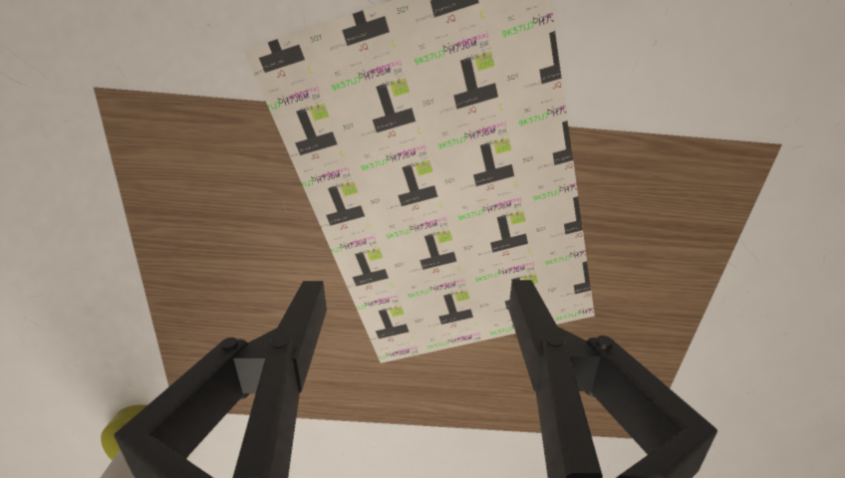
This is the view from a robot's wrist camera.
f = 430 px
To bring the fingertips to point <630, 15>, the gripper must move 144 millimetres right, 94 millimetres up and 188 millimetres forward.
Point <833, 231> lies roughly 398 millimetres from the fingertips.
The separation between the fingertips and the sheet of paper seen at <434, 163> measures 189 millimetres.
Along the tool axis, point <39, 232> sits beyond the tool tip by 194 millimetres.
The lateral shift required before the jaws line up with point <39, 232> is 322 millimetres left.
